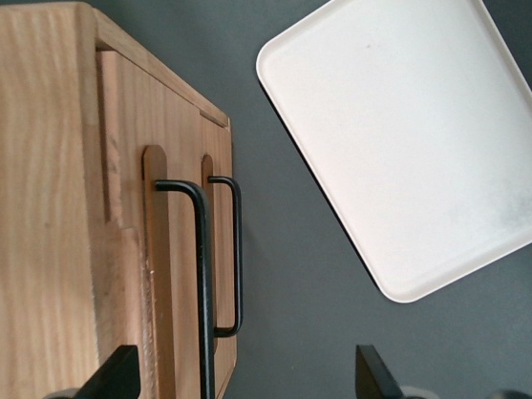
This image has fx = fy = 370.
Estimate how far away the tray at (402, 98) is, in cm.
43.7
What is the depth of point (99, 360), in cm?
18.1
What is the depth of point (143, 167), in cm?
21.6
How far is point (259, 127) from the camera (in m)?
0.48
